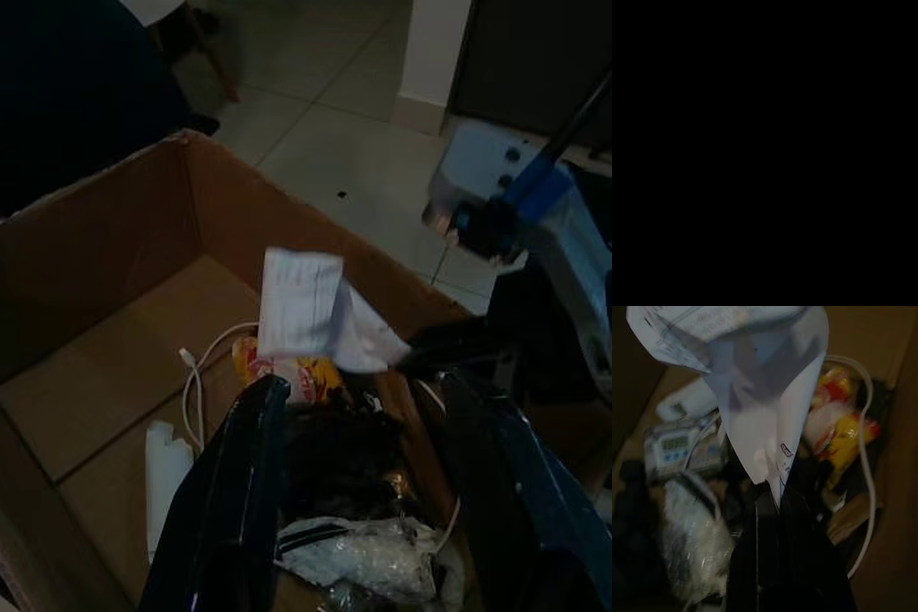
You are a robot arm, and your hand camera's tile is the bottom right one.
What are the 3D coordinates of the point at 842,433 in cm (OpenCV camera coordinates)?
(7.6, -2.5, 29.0)

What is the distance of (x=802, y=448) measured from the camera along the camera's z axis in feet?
1.025

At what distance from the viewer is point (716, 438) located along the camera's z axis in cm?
33.1

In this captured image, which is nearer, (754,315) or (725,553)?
(754,315)

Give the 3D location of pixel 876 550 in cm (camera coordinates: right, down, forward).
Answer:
(9.0, 7.4, 23.8)

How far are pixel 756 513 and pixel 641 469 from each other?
266mm

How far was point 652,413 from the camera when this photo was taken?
0.363 metres

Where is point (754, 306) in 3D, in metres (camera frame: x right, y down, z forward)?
(-0.002, -0.036, 0.068)

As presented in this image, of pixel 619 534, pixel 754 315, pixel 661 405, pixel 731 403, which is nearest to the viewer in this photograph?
pixel 754 315

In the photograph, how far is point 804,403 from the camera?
0.301 ft

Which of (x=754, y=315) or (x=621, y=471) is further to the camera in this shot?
(x=621, y=471)

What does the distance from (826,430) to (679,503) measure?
16.2 centimetres

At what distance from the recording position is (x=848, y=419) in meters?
0.291

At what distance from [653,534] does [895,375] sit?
1.065 ft

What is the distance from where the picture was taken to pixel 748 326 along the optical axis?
0.236 ft

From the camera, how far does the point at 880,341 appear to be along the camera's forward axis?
1.208ft

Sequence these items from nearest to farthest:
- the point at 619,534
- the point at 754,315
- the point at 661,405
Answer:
the point at 754,315 < the point at 619,534 < the point at 661,405

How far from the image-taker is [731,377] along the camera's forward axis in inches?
3.96

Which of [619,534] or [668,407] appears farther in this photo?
[668,407]

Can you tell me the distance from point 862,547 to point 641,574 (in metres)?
0.188

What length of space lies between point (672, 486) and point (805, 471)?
12.8cm

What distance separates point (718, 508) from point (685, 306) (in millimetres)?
226

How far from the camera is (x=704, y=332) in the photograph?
2.87 inches
